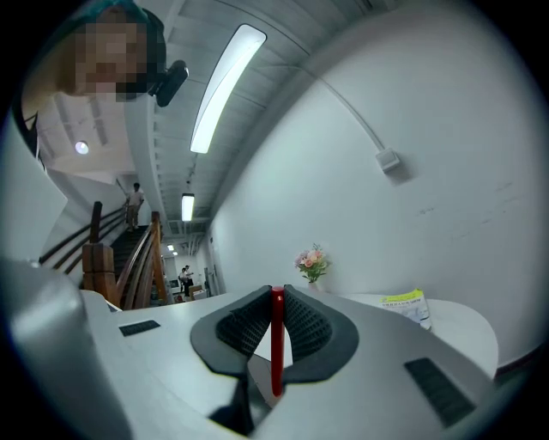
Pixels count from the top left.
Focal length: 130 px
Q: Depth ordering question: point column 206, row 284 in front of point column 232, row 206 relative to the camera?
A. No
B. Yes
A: A.
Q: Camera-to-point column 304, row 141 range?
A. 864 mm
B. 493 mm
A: A.
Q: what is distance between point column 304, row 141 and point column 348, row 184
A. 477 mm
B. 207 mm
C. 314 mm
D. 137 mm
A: A.
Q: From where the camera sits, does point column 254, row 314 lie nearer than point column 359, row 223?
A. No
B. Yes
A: B.
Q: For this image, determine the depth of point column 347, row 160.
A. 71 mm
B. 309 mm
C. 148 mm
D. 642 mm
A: D.
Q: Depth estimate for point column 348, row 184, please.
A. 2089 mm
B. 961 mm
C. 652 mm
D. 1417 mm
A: C.
